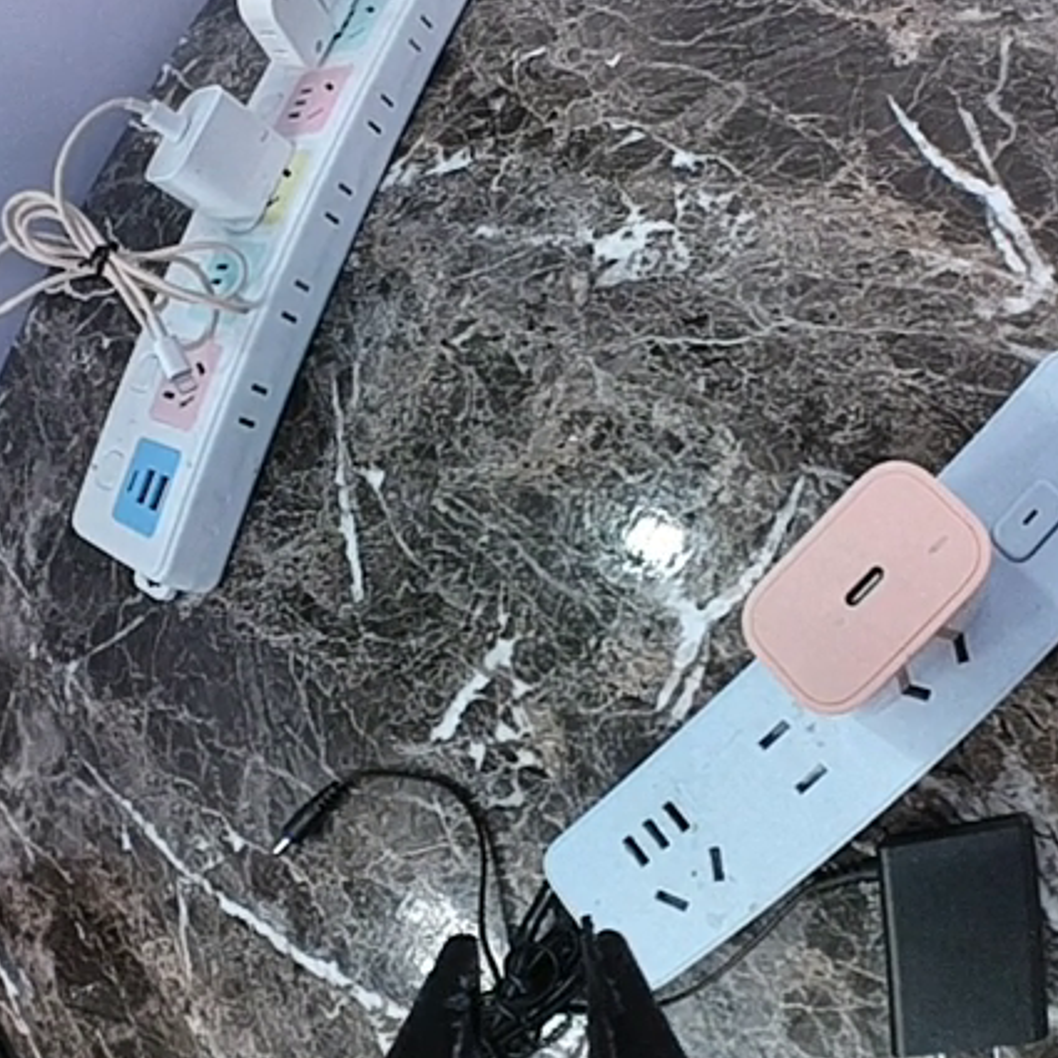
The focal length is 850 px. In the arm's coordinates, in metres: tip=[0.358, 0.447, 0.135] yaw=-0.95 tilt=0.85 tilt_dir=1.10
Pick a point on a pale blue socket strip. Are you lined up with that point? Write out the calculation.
Pale blue socket strip: at (832, 753)
Spot straight below the gripper: (532, 967)
Error right in the image ≈ 0.023 m
Error up in the image ≈ 0.025 m
Image right, in the arm's axes = (cos(yaw), sin(yaw)) = (cos(-0.95), sin(-0.95)) = (0.582, -0.813)
Image up, in the arm's axes = (-sin(yaw), cos(yaw)) = (0.813, 0.582)
Move = error right × image right + error up × image up = 0.023 × (0.582, -0.813) + 0.025 × (0.813, 0.582) = (0.034, -0.004) m
New position = tip + move = (0.358, 0.447) + (0.034, -0.004) = (0.392, 0.443) m
Length of the move = √(0.034² + (-0.004)²) = 0.034 m
Lined up (within 0.02 m)? 0.034 ≥ 0.02, so no
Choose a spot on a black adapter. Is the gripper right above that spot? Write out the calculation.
Black adapter: at (964, 937)
Spot straight below the gripper: (532, 967)
Error right in the image ≈ 0.050 m
Error up in the image ≈ -0.016 m (as if seen from straight overhead; perspective puts the point's pixel above the landing spot)
Image right, in the arm's axes = (cos(yaw), sin(yaw)) = (cos(-0.95), sin(-0.95)) = (0.582, -0.813)
Image up, in the arm's axes = (-sin(yaw), cos(yaw)) = (0.813, 0.582)
Move = error right × image right + error up × image up = 0.050 × (0.582, -0.813) + (-0.016) × (0.813, 0.582) = (0.016, -0.050) m
New position = tip + move = (0.358, 0.447) + (0.016, -0.050) = (0.374, 0.397) m
Length of the move = √(0.016² + (-0.050)²) = 0.052 m
Lined up (within 0.02 m)? 0.052 ≥ 0.02, so no
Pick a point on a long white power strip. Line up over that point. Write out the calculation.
Long white power strip: at (267, 260)
Spot straight below the gripper: (532, 967)
Error right in the image ≈ -0.155 m
Error up in the image ≈ 0.203 m
Image right, in the arm's axes = (cos(yaw), sin(yaw)) = (cos(-0.95), sin(-0.95)) = (0.582, -0.813)
Image up, in the arm's axes = (-sin(yaw), cos(yaw)) = (0.813, 0.582)
Move = error right × image right + error up × image up = -0.155 × (0.582, -0.813) + 0.203 × (0.813, 0.582) = (0.075, 0.244) m
New position = tip + move = (0.358, 0.447) + (0.075, 0.244) = (0.433, 0.691) m
Length of the move = √(0.075² + 0.244²) = 0.255 m
Lined up before moving (within 0.02 m)? 0.255 ≥ 0.02, so no
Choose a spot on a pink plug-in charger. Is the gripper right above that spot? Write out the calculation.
Pink plug-in charger: at (865, 588)
Spot straight below the gripper: (532, 967)
Error right in the image ≈ 0.037 m
Error up in the image ≈ 0.051 m
Image right, in the arm's axes = (cos(yaw), sin(yaw)) = (cos(-0.95), sin(-0.95)) = (0.582, -0.813)
Image up, in the arm's axes = (-sin(yaw), cos(yaw)) = (0.813, 0.582)
Move = error right × image right + error up × image up = 0.037 × (0.582, -0.813) + 0.051 × (0.813, 0.582) = (0.063, 0.000) m
New position = tip + move = (0.358, 0.447) + (0.063, 0.000) = (0.421, 0.447) m
Length of the move = √(0.063² + 0.000²) = 0.063 m
Lined up (within 0.02 m)? 0.063 ≥ 0.02, so no
